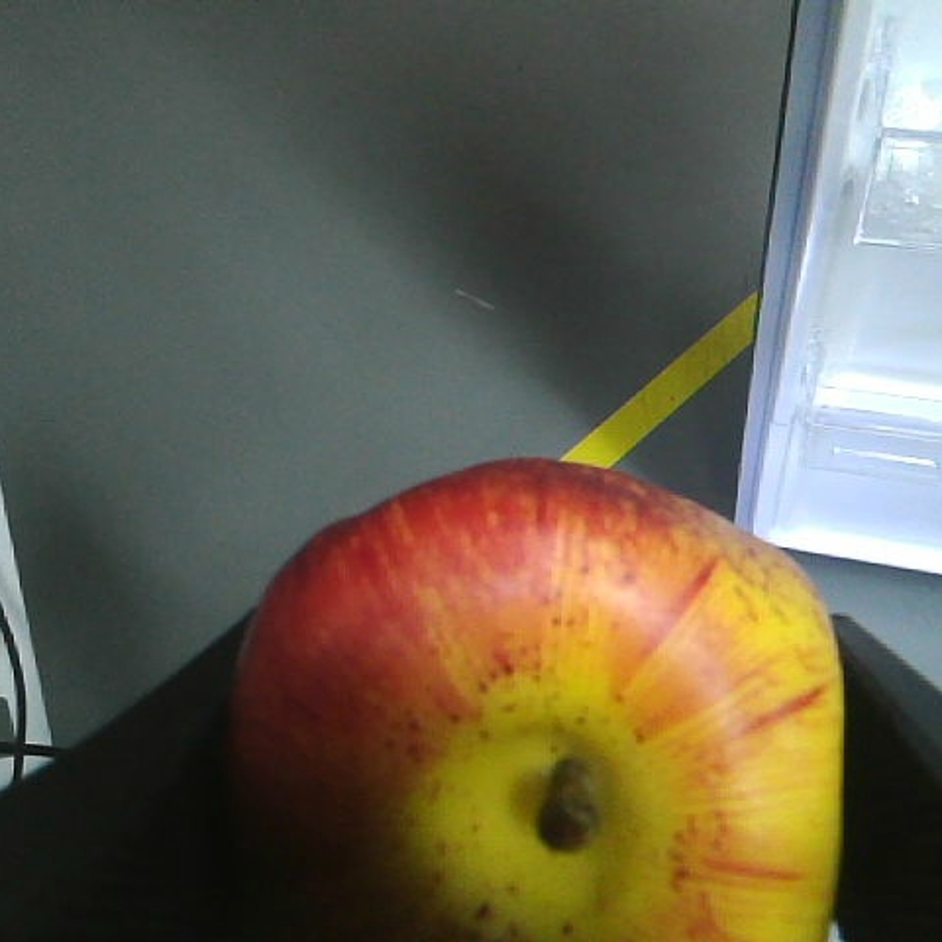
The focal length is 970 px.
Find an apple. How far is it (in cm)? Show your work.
Pixel: (538, 707)
Edges: (230, 700), (840, 700)
Apparent size = 840 − 230 = 610 px
Physical size ≈ 6.2 cm
Depth = focal length × physical size ÷ apparent size = 970 × 6.2 ÷ 610 = 9.9 cm
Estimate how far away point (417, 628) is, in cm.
9.3
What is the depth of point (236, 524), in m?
1.274
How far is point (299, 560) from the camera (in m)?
0.103
